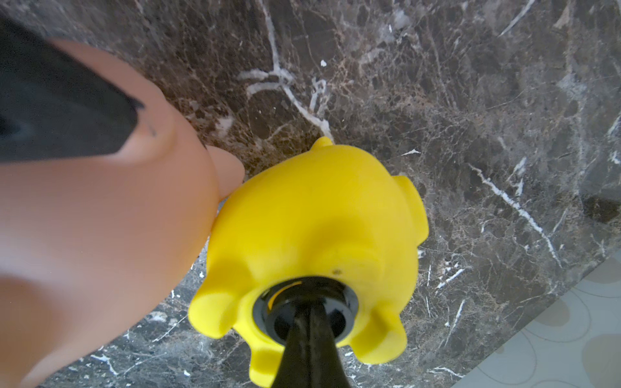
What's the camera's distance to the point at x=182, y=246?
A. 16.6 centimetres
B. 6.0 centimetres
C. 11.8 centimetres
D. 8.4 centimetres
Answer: D. 8.4 centimetres
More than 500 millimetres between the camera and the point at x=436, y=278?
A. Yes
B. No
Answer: B. No
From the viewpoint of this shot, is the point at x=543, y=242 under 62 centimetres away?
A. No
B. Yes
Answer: B. Yes
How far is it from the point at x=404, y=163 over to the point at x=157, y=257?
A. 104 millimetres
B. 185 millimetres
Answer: B. 185 millimetres
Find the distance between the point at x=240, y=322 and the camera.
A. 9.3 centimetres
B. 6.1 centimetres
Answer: A. 9.3 centimetres
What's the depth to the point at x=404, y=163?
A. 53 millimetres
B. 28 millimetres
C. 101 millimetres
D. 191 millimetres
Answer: D. 191 millimetres
